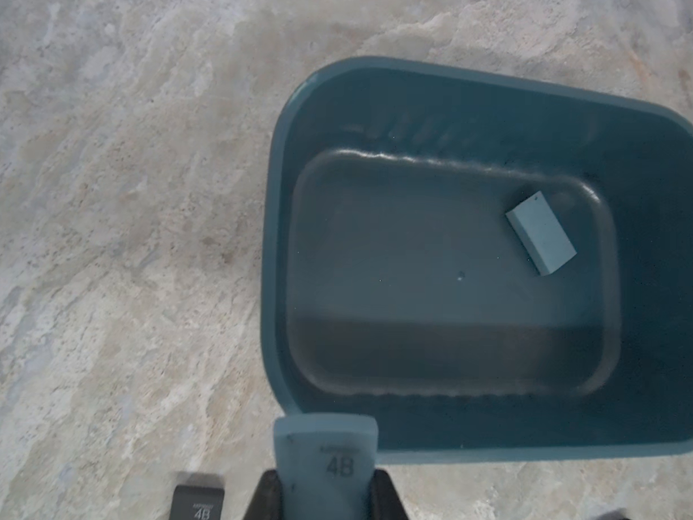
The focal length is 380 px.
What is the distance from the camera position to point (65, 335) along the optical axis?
186 mm

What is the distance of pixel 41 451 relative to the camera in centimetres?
17.7

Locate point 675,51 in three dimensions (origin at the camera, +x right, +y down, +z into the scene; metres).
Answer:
(0.253, -0.150, 0.312)

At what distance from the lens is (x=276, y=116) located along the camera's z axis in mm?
226

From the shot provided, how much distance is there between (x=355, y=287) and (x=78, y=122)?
173 mm

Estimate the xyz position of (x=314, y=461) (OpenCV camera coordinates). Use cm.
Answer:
(-0.8, 4.5, 9.0)

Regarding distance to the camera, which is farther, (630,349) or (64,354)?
(630,349)

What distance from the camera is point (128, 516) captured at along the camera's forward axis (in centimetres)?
18.3

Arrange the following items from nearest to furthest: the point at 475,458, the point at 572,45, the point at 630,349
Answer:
the point at 475,458, the point at 630,349, the point at 572,45

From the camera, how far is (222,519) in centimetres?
19.3

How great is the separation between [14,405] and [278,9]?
24.9cm

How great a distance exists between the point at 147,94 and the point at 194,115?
27mm

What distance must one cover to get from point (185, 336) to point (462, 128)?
18.5cm

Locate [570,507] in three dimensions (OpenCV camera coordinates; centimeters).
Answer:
(14.0, 14.5, 24.3)

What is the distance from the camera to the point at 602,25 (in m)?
0.30

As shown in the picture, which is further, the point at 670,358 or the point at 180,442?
the point at 670,358

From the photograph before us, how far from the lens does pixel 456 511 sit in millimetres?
224

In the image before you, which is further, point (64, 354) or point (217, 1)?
point (217, 1)

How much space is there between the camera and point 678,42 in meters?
0.31

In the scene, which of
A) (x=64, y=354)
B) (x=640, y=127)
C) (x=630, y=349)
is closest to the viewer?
(x=64, y=354)

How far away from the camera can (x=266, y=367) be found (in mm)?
145

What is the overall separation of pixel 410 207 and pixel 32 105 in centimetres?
21.4

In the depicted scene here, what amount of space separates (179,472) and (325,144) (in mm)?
181
